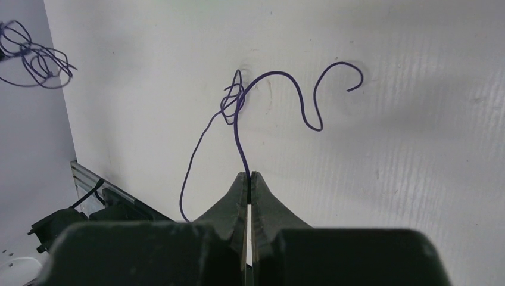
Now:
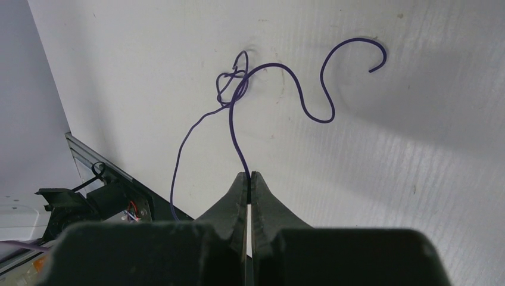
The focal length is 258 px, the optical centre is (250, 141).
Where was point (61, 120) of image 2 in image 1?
[68, 149]
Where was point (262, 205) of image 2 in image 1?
on the gripper
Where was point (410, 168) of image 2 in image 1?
[372, 156]
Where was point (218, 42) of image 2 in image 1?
[219, 67]
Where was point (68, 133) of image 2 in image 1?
[73, 161]
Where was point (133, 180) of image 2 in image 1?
[135, 201]
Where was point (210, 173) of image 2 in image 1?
[210, 183]
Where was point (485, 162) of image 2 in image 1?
[424, 144]
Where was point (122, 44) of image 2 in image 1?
[136, 75]
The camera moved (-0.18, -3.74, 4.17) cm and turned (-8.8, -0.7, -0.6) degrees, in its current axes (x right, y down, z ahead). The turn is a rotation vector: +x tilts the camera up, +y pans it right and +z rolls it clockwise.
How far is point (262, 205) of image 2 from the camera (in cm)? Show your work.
In image 1: it moves with the camera, so can't triangulate
Estimated depth ~ 9.2 cm
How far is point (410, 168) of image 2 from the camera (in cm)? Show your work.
In image 1: (372, 156)
Lens distortion: small
Without the rotation = (372, 156) rotated by (8.8, 0.7, 0.6) degrees = (376, 118)
Shift in y = 118 - 168 = -50 px
Pixels from centre = 118 - 141 = -23 px
Depth = (focal length * move down - pixels from centre * move ahead) / shift = (258 * (-3.74) - (-23) * 4.17) / (-50) = (-964.92 - (-95.91)) / (-50) = -869.01 / (-50) = 17.4 cm
